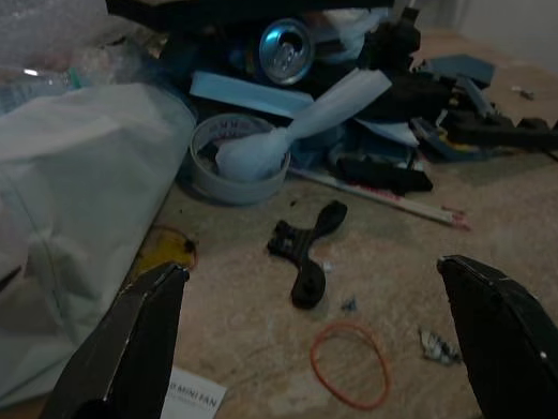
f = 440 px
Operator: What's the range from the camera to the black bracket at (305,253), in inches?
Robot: roughly 12.9in
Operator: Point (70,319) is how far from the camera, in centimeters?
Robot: roughly 20.5cm
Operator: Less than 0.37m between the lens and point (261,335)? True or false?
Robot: true
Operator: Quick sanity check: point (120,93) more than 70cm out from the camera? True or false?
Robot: false
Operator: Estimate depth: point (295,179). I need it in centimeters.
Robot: roughly 41.9cm
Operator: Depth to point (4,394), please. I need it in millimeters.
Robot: roughly 188mm
